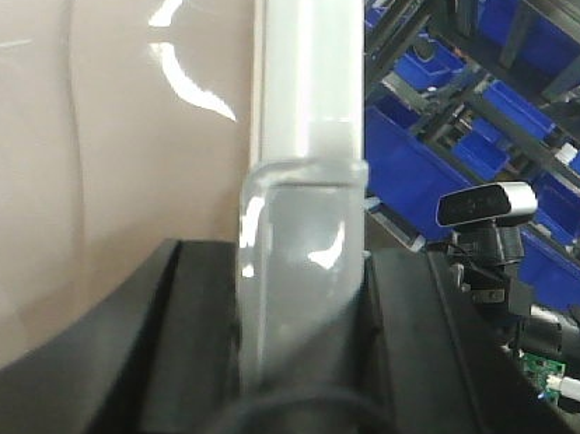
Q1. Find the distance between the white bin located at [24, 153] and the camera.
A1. Approximately 14.0 cm.

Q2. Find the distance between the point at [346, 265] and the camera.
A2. Approximately 9.7 cm.

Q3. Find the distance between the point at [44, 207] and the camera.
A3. Approximately 13.8 cm.

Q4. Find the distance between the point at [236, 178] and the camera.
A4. Approximately 12.7 cm.

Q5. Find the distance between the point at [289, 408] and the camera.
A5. Approximately 9.8 cm.

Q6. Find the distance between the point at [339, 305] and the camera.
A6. Approximately 9.7 cm.

